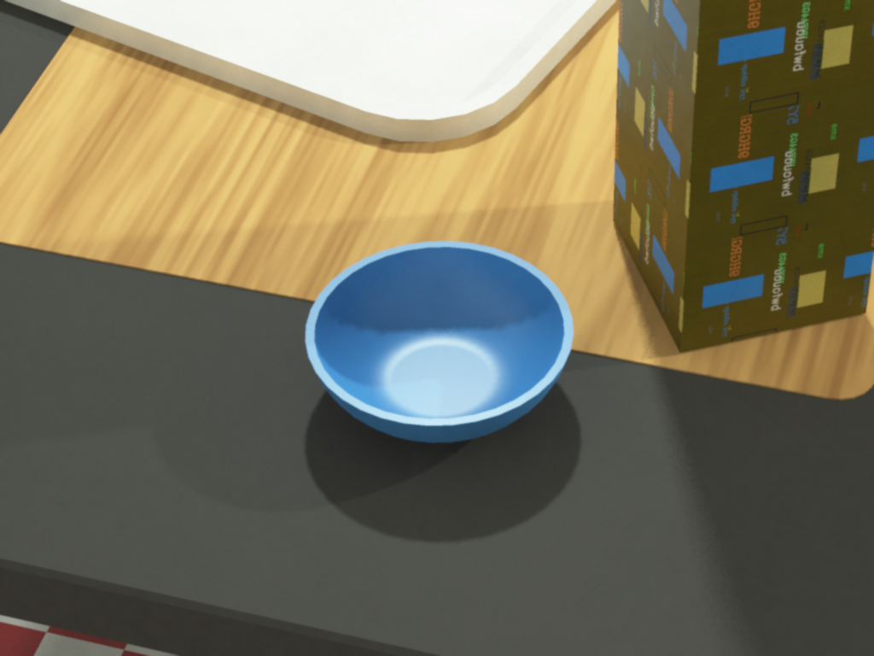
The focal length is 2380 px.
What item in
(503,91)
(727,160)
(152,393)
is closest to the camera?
(727,160)

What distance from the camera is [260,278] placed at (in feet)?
2.814

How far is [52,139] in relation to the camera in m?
0.920

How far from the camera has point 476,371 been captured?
81.4 centimetres

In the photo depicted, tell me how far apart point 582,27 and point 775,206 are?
0.635 feet

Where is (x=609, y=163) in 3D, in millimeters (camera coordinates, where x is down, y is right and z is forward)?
(-62, 65, 899)

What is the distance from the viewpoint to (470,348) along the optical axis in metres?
0.822

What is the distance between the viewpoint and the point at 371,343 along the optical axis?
2.694ft

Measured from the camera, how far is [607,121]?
0.918m

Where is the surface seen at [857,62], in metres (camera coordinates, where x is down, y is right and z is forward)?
(-0.084, 0.133, 0.754)

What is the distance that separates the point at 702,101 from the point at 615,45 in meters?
0.210

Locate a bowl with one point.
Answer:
(439, 340)

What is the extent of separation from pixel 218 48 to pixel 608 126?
15.9 cm

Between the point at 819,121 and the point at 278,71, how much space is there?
249 millimetres

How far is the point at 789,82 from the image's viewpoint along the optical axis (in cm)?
75.2

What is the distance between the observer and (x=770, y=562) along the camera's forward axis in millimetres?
754

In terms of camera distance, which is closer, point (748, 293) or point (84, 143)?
point (748, 293)

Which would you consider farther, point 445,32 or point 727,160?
point 445,32
